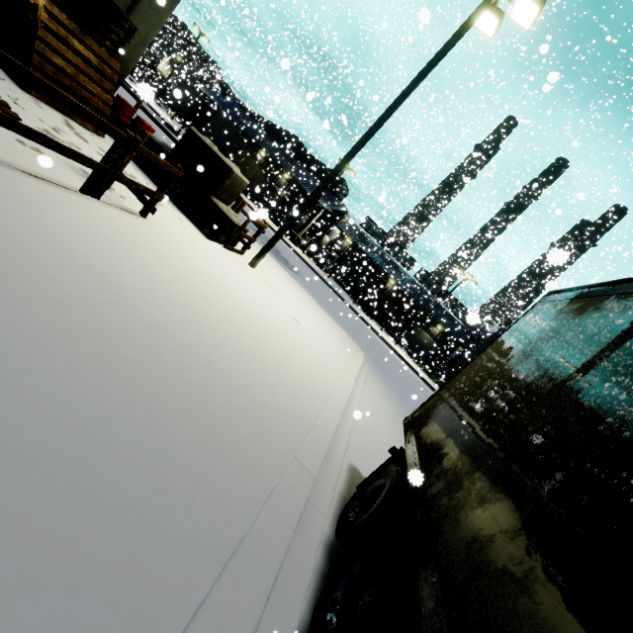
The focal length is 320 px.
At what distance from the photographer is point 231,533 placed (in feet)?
7.50

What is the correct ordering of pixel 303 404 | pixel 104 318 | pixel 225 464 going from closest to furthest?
pixel 225 464
pixel 104 318
pixel 303 404

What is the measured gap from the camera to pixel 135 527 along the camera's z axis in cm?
185

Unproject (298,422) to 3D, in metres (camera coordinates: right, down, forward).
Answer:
(-0.25, 1.45, 4.32)

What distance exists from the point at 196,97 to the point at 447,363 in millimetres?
42351

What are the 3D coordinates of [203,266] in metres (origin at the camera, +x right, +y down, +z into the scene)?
(-2.27, -1.00, 6.36)

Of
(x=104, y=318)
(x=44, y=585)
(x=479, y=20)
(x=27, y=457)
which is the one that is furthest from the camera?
(x=479, y=20)

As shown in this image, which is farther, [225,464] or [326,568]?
[326,568]

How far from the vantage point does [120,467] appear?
80.9 inches

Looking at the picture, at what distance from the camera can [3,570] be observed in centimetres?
136

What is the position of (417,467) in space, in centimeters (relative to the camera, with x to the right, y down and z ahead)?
(104, 155, 326)

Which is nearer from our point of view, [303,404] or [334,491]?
[334,491]

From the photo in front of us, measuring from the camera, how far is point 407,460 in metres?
3.60

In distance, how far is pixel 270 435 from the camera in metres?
3.60

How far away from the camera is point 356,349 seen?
12.7 m

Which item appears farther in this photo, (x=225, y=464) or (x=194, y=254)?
(x=194, y=254)

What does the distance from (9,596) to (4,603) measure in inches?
1.0

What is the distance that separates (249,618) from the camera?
1.90m

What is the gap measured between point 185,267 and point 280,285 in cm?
552

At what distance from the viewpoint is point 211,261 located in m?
7.04

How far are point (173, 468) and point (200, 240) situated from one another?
6.37m

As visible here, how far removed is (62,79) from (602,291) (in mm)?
11042

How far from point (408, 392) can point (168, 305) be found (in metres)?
14.7
